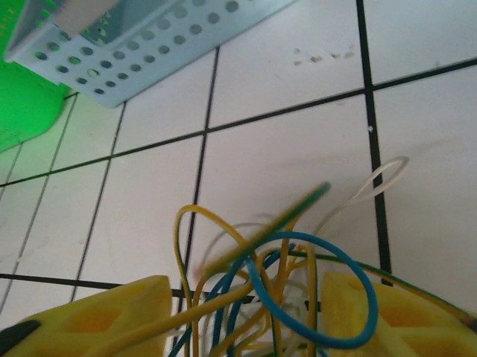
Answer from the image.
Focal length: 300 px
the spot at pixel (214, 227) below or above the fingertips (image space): Above.
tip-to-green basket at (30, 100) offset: Left: 21.5 cm, up: 1.4 cm, forward: 23.6 cm.
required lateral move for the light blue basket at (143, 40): Left.
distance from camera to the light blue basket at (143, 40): 20.4 cm.
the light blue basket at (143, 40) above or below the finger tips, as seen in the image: Above.
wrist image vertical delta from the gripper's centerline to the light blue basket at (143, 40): Up: 7.0 cm.
